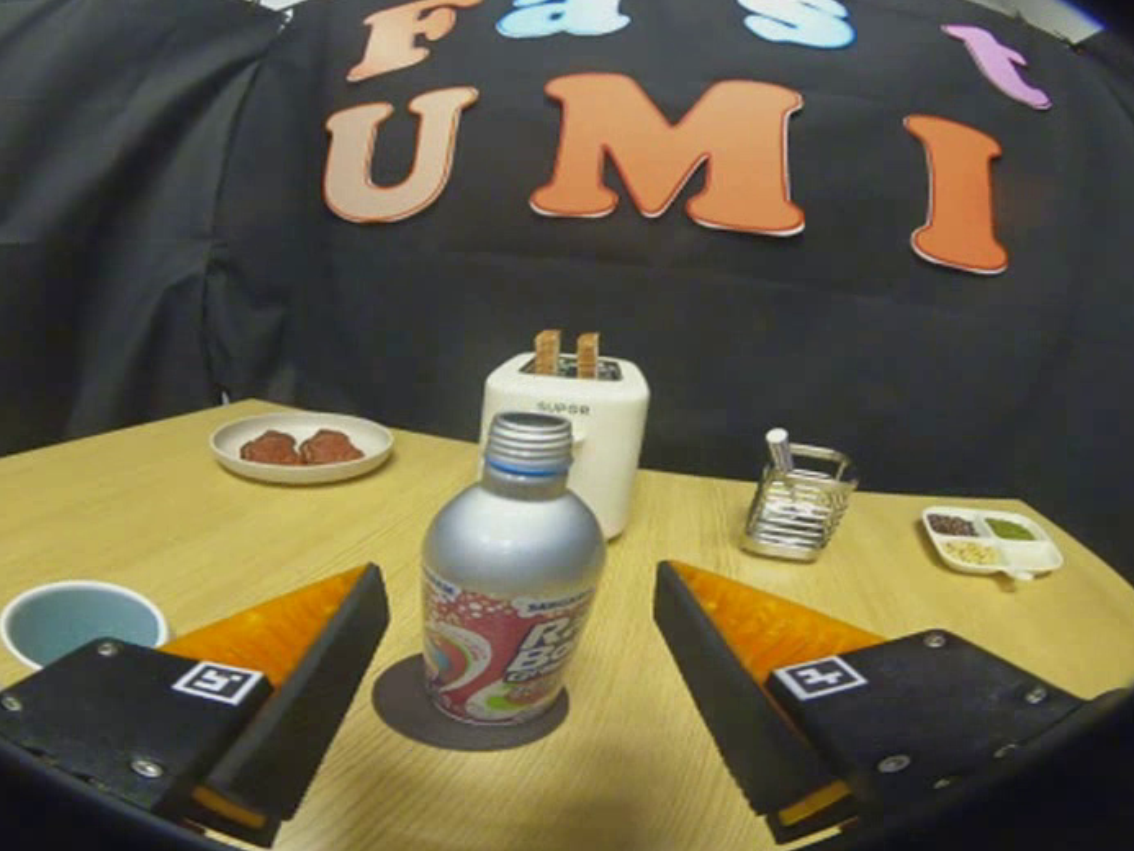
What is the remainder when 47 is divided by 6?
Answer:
The remainder when 47 is divided by 6 is 5.
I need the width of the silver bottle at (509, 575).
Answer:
approx. 67 millimetres
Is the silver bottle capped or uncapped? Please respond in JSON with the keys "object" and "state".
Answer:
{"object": "silver bottle", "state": "uncapped"}
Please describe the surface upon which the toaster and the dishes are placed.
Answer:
They are placed on a table with a light wood-grain surface.
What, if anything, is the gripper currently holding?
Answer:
Nothing; its jaws are open.
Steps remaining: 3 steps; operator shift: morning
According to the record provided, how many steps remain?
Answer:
3 steps
